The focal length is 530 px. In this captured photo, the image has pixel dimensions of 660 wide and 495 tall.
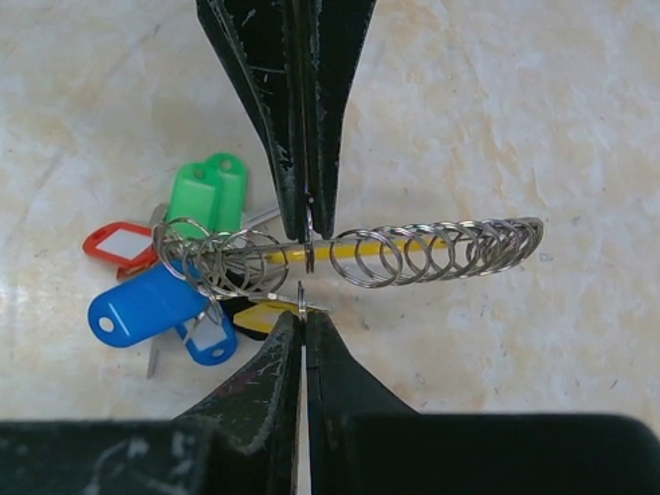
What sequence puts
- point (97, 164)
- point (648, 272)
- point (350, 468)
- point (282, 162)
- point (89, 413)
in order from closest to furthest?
1. point (350, 468)
2. point (282, 162)
3. point (89, 413)
4. point (97, 164)
5. point (648, 272)

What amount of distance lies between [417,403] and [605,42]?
0.298 metres

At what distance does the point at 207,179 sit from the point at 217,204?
1.3cm

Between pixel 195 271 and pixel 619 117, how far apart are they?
33.6 centimetres

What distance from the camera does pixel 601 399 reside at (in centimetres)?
32.3

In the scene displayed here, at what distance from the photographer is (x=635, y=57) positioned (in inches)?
15.44

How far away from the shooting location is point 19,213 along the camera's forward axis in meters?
0.226

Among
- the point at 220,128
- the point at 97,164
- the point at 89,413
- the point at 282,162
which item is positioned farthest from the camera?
the point at 220,128

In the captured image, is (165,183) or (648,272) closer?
(165,183)

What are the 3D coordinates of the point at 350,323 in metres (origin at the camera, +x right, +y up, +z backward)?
(0.011, -0.040, -0.272)

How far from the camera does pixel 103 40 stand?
0.832 ft

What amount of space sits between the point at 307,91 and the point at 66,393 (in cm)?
17.5

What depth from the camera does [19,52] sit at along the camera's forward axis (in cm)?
23.9

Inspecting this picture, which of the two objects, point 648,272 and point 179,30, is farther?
point 648,272

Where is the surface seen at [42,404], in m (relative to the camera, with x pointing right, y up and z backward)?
(-0.121, -0.066, -0.216)

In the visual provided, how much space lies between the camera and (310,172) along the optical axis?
0.139m

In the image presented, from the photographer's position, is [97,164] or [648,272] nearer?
[97,164]

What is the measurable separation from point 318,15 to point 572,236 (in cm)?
27.9

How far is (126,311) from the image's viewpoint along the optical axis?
18.4cm

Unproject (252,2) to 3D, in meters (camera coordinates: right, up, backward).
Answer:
(-0.016, 0.050, -0.107)

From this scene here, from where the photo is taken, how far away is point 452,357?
290 mm

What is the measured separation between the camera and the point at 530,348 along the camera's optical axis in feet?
1.018

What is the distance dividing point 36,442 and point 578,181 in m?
0.369
